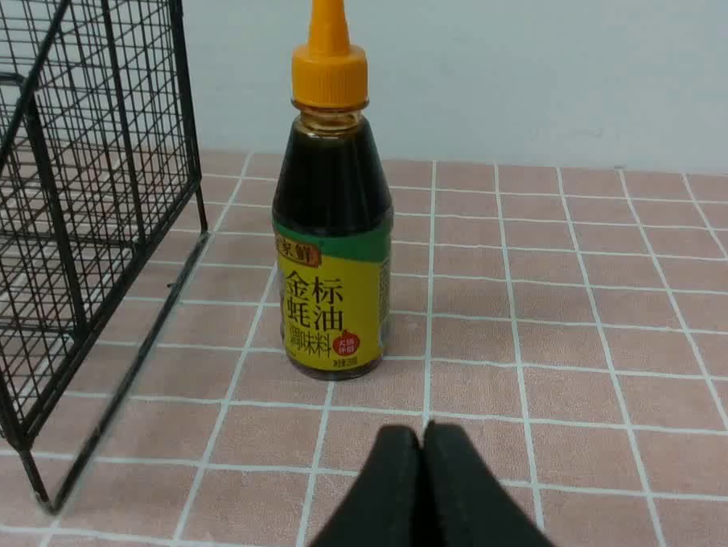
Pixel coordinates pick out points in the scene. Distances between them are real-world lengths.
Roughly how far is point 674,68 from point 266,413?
412 millimetres

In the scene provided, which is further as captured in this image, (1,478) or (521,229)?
(521,229)

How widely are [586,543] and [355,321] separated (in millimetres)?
144

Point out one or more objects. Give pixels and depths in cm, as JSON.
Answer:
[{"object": "bottle", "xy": [332, 229], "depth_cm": 32.5}]

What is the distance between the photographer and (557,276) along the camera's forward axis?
1.559ft

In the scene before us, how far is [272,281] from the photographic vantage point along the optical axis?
0.467 metres

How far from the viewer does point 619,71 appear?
0.563m

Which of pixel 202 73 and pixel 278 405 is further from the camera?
pixel 202 73

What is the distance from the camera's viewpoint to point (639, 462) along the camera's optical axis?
10.5 centimetres

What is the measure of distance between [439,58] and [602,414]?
0.319 m

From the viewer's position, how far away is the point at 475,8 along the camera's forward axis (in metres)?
0.544

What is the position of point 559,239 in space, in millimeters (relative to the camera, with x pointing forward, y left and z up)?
(514, -139, 24)

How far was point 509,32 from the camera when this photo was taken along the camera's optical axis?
1.815 feet

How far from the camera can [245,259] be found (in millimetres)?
487

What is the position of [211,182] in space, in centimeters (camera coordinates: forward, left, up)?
(57.1, 11.9, 7.1)

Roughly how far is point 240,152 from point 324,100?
33.1 centimetres

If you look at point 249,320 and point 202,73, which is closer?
point 249,320

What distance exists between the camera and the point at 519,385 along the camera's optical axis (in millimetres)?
388
